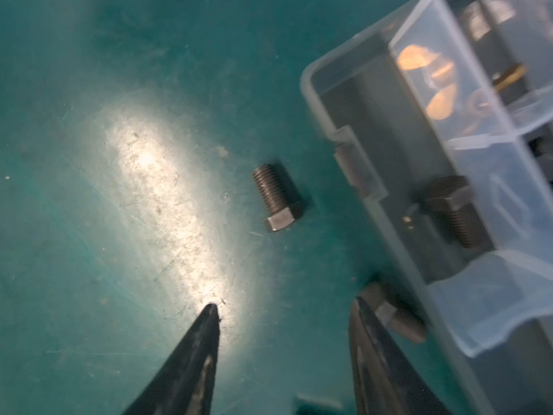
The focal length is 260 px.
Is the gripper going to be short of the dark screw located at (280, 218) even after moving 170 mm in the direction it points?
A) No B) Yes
A

